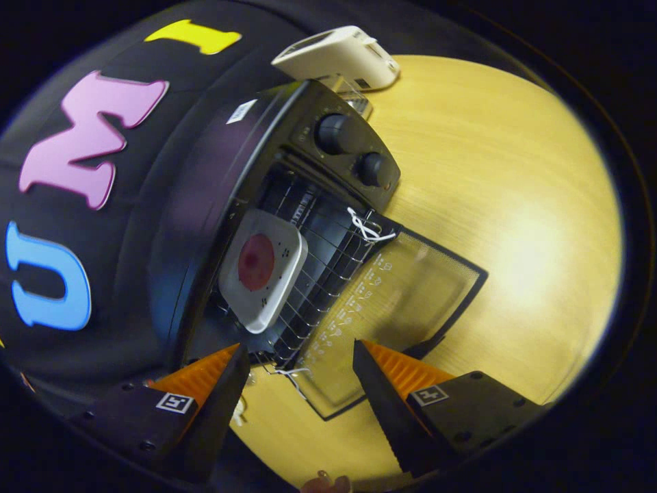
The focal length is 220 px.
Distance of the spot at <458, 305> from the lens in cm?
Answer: That's 19.6 centimetres.
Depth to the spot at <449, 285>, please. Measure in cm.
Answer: Depth: 20.8 centimetres.
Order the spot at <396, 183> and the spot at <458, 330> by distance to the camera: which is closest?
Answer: It looks like the spot at <458, 330> is nearer.
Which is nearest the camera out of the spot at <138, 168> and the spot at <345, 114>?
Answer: Pretty sure it's the spot at <345, 114>.
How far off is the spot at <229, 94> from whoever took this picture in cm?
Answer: Close to 39.7 centimetres.
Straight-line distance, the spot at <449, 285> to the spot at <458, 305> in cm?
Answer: Roughly 2.8 centimetres.
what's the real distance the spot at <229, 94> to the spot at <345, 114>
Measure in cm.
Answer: Somewhere around 49.3 centimetres.
